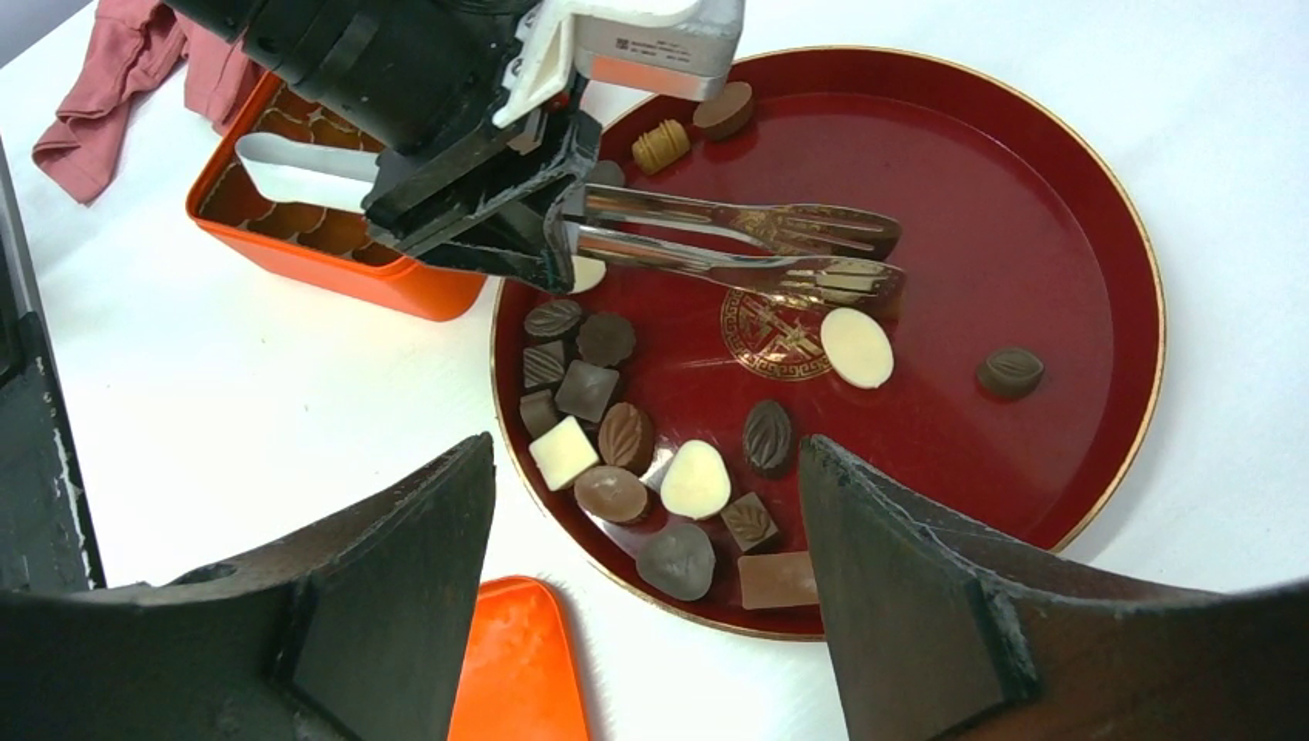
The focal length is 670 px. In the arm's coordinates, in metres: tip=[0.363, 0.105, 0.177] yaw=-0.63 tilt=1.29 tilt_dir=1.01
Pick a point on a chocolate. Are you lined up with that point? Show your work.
Chocolate: at (675, 556)
Going straight down, the gripper lands at: (730, 546)
Error right in the image: about -0.023 m
Error up in the image: about -0.004 m
Image right, in the arm's axes = (cos(yaw), sin(yaw)) = (cos(-0.63), sin(-0.63)) = (0.808, -0.589)
Image up, in the arm's axes = (-sin(yaw), cos(yaw)) = (0.589, 0.808)
Move = error right * image right + error up * image up = -0.023 * (0.808, -0.589) + (-0.004) * (0.589, 0.808) = (-0.021, 0.010) m
New position = tip + move = (0.363, 0.105) + (-0.021, 0.010) = (0.342, 0.115) m
Length of the move = sqrt((-0.021)^2 + 0.010^2) = 0.023 m
Lined up (within 0.02 m)? 0.023 >= 0.02, so no
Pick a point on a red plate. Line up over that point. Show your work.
Red plate: at (888, 135)
Going straight down, the gripper lands at: (730, 546)
Error right in the image: about 0.095 m
Error up in the image: about 0.213 m
Image right, in the arm's axes = (cos(yaw), sin(yaw)) = (cos(-0.63), sin(-0.63)) = (0.808, -0.589)
Image up, in the arm's axes = (-sin(yaw), cos(yaw)) = (0.589, 0.808)
Move = error right * image right + error up * image up = 0.095 * (0.808, -0.589) + 0.213 * (0.589, 0.808) = (0.202, 0.116) m
New position = tip + move = (0.363, 0.105) + (0.202, 0.116) = (0.565, 0.221) m
Length of the move = sqrt(0.202^2 + 0.116^2) = 0.233 m
Lined up before moving (within 0.02 m)? 0.233 >= 0.02, so no
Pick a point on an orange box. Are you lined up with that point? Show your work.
Orange box: at (301, 240)
Going straight down, the gripper lands at: (730, 546)
Error right in the image: about -0.234 m
Error up in the image: about 0.176 m
Image right, in the arm's axes = (cos(yaw), sin(yaw)) = (cos(-0.63), sin(-0.63)) = (0.808, -0.589)
Image up, in the arm's axes = (-sin(yaw), cos(yaw)) = (0.589, 0.808)
Move = error right * image right + error up * image up = -0.234 * (0.808, -0.589) + 0.176 * (0.589, 0.808) = (-0.085, 0.280) m
New position = tip + move = (0.363, 0.105) + (-0.085, 0.280) = (0.278, 0.385) m
Length of the move = sqrt((-0.085)^2 + 0.280^2) = 0.293 m
Lined up (within 0.02 m)? 0.293 >= 0.02, so no
